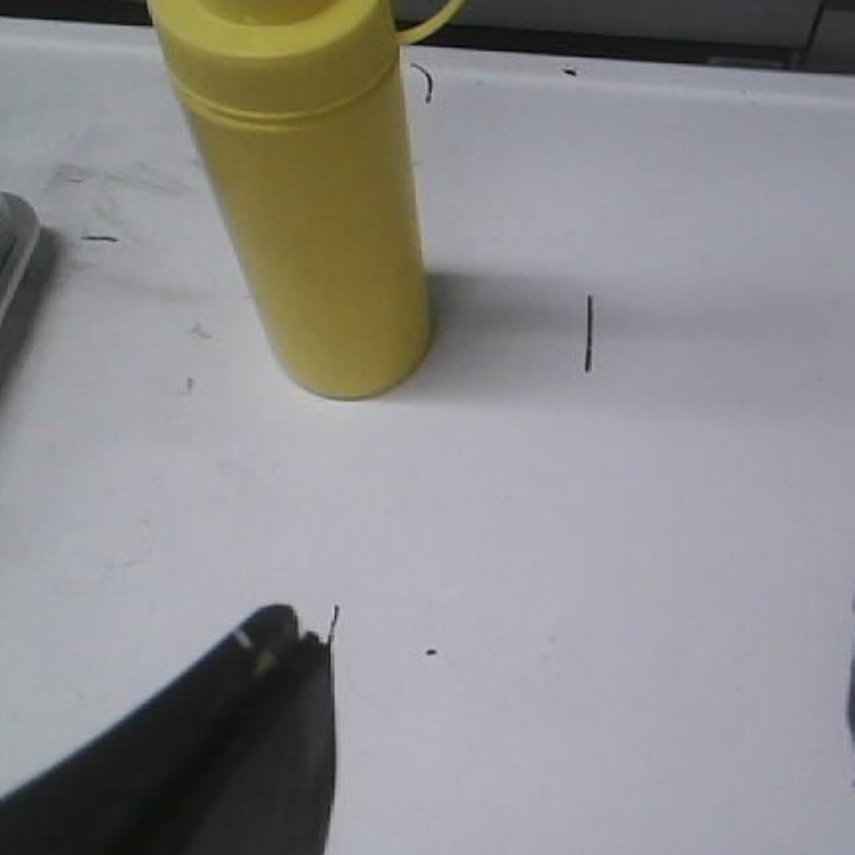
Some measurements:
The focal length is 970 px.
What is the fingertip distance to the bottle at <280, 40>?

19 centimeters.

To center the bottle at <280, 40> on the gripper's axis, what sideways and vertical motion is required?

7 centimeters left, 7 centimeters up.

